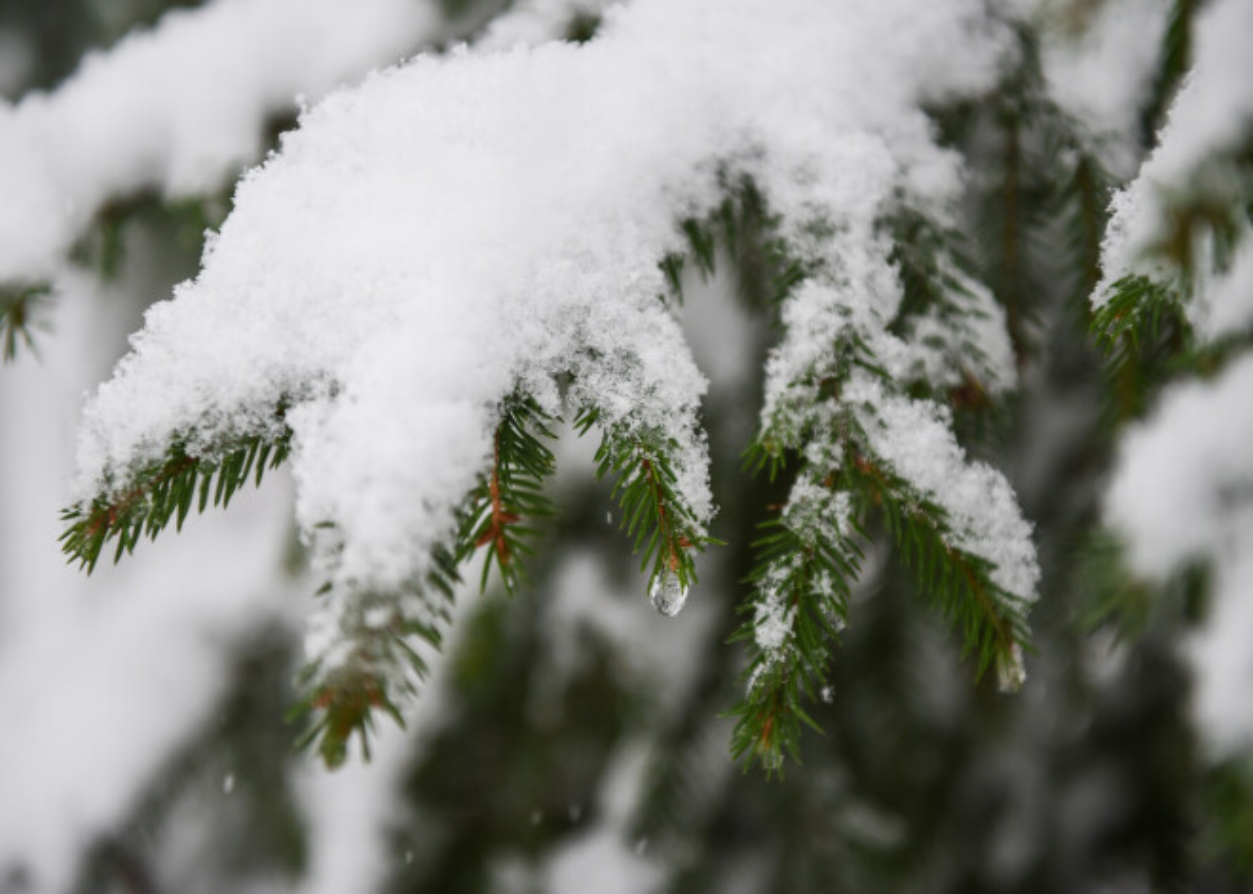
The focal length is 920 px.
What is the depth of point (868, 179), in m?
0.229
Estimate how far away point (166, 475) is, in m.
0.180
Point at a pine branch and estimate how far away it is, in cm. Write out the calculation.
Location: (168, 494)
Edges: (61, 545), (289, 435)
Span in the image = √((289 - 61)² + (545 - 435)²) = 253 px
True span ≈ 5.0 cm
Distance from the camera = focal length · true span / span in the image = 920 · 5.0 / 253 = 18.2 cm
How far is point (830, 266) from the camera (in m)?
0.217
